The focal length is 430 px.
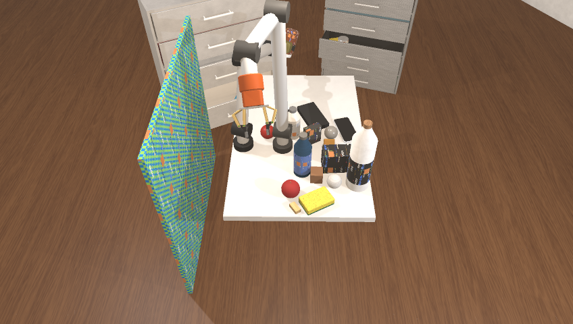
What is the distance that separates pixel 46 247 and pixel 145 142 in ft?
3.922

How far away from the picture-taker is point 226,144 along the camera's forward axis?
264.6 centimetres

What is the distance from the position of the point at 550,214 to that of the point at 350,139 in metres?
1.282

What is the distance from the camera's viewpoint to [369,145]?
1.450 metres

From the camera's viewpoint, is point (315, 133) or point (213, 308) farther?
point (213, 308)

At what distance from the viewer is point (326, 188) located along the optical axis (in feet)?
5.249

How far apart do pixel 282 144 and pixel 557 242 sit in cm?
151.6

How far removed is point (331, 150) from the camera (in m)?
1.642

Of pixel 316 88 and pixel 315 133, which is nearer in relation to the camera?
pixel 315 133

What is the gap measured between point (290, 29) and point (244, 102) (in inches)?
33.27

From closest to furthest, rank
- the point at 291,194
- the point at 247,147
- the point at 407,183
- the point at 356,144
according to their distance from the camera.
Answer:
the point at 356,144 → the point at 291,194 → the point at 247,147 → the point at 407,183

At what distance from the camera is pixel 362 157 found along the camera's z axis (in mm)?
1485

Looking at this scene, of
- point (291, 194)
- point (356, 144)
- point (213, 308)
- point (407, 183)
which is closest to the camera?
point (356, 144)

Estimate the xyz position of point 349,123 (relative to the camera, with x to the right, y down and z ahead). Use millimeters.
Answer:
(270, -165, 1867)

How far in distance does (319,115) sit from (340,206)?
1.584 ft

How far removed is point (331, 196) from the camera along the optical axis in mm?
1572

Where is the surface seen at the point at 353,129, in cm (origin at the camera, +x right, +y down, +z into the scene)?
(28.7, -14.0, 184.4)

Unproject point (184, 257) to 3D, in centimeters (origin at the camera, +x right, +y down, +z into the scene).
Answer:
(-43.3, 40.7, 184.0)

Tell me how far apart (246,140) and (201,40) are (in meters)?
0.834

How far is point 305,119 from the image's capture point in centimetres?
187.6

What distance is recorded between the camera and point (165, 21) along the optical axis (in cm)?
213.2

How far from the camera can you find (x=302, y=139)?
1545mm

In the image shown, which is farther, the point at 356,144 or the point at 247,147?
the point at 247,147
